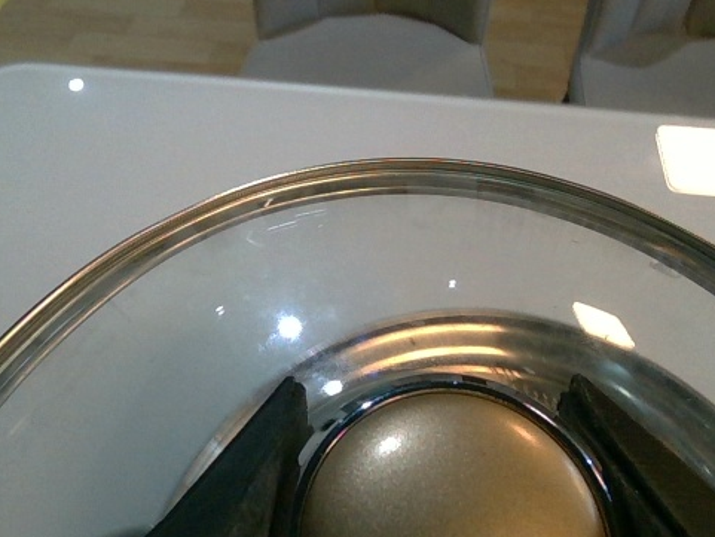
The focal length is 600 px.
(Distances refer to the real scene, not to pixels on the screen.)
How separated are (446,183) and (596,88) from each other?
0.999 metres

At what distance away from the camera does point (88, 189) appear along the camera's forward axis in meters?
0.518

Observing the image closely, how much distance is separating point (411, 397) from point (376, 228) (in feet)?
0.374

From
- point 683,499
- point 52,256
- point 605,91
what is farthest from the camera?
point 605,91

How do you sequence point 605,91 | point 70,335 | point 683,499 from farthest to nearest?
point 605,91
point 70,335
point 683,499

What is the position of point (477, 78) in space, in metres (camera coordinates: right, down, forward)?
(0.219, -0.346, 1.072)

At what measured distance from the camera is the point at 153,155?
54.1 cm

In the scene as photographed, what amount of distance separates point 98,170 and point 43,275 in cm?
11.6

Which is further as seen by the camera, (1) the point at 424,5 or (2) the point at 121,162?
(1) the point at 424,5

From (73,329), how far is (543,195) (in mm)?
144

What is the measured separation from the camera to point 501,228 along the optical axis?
18.9 centimetres

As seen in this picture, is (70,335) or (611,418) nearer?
(611,418)

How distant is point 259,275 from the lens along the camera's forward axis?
7.54 inches

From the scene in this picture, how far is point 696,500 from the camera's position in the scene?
0.069m

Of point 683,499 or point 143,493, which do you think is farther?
point 143,493

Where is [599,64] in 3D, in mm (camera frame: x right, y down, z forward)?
(455, -382, 1096)

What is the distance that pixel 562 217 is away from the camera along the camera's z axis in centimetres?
18.5

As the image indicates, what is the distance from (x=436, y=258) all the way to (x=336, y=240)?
3.3cm

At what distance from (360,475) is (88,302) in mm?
117

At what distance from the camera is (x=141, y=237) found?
0.575 feet

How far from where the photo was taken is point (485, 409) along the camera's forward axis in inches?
3.27

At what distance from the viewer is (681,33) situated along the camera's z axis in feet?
3.772

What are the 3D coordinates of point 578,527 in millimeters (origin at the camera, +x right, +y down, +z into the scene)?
(28, 33, 74)
